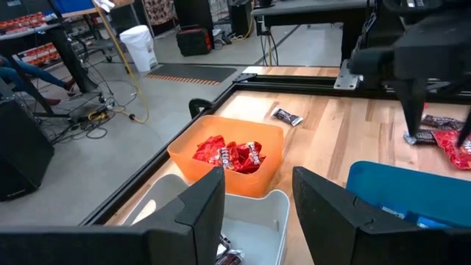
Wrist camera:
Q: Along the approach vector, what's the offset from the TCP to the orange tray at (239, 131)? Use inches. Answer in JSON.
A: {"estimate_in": 13.8}
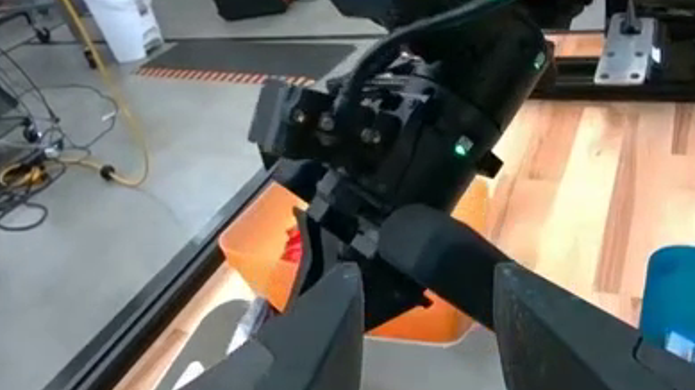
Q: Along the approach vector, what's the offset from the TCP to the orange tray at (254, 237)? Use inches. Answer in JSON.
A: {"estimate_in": 13.3}
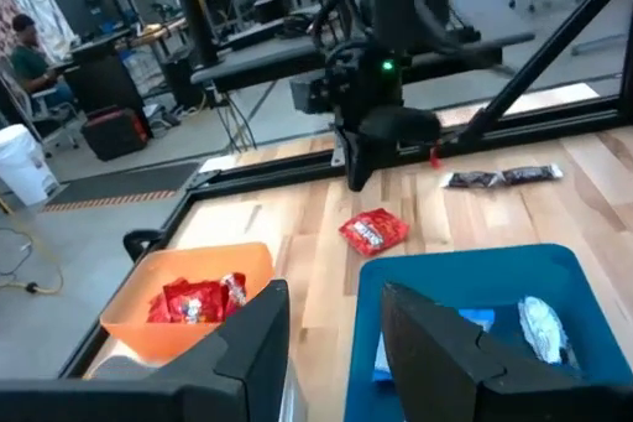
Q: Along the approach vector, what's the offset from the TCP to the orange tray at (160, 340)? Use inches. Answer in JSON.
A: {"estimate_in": 10.5}
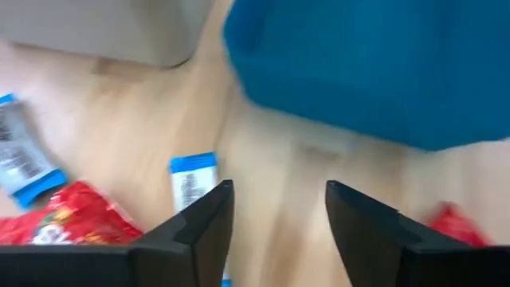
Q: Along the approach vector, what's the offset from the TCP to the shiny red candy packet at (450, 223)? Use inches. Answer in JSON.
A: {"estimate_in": 1.7}
